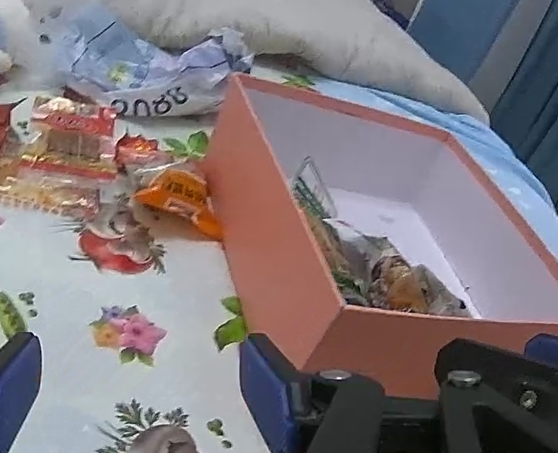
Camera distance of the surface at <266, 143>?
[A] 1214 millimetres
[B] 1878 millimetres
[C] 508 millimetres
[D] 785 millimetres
[C] 508 millimetres
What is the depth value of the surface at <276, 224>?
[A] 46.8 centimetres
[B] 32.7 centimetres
[A] 46.8 centimetres
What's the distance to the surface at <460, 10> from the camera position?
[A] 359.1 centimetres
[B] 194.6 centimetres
[B] 194.6 centimetres
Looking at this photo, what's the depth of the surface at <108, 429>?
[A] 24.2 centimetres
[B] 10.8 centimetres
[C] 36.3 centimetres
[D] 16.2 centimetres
[C] 36.3 centimetres
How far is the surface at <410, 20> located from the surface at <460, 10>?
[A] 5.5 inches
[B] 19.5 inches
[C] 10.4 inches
[C] 10.4 inches
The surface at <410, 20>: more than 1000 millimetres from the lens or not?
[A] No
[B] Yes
[B] Yes
